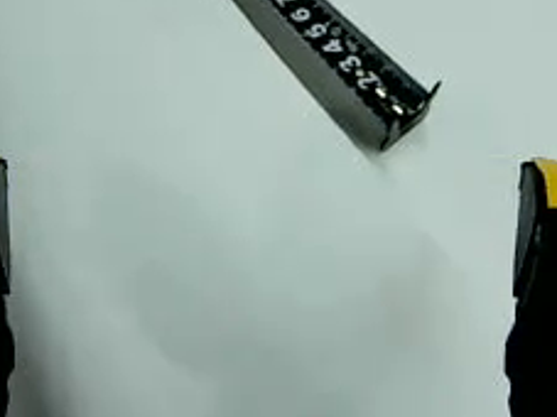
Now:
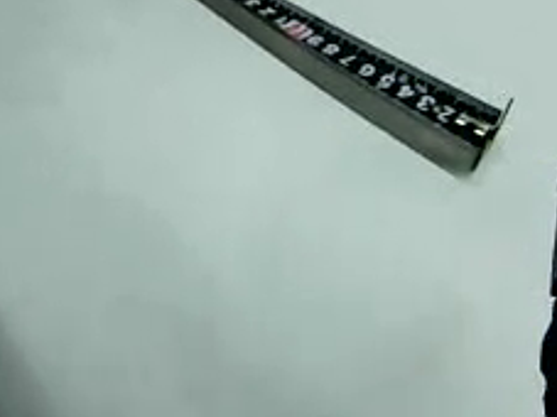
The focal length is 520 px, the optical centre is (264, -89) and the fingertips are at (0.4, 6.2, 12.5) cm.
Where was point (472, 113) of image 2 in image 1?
[396, 86]
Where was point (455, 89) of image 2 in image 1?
[385, 55]
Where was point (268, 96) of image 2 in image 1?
[206, 28]
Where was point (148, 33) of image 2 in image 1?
out of view
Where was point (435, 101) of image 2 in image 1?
[361, 64]
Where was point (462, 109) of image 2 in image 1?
[386, 79]
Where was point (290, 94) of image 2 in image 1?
[227, 28]
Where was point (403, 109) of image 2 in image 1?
[324, 65]
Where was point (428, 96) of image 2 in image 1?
[355, 57]
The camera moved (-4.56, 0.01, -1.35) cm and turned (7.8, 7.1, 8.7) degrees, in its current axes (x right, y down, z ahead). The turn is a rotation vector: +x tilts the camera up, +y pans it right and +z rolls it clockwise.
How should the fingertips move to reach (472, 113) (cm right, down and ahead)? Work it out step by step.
Same point in image 1: (396, 86)
Lens distortion: too large to triangulate
Depth ≈ 18.4 cm
Right of the camera ≈ 8.3 cm
Down from the camera ≈ 8.0 cm
Offset = (right, down, depth) − fingertips = (8.3, 8.0, 18.4) − (0.4, 6.2, 12.5) = (7.9, 1.8, 5.9) cm
Between the fingers? no
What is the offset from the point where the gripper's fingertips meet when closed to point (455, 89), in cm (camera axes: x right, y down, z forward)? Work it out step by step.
Same point in image 1: (385, 55)
Lens distortion: too large to triangulate
Depth ≈ 19.6 cm
Right of the camera ≈ 7.9 cm
Down from the camera ≈ 7.4 cm
Offset = (right, down, depth) − fingertips = (7.9, 7.4, 19.6) − (0.4, 6.2, 12.5) = (7.5, 1.2, 7.1) cm
Between the fingers? no
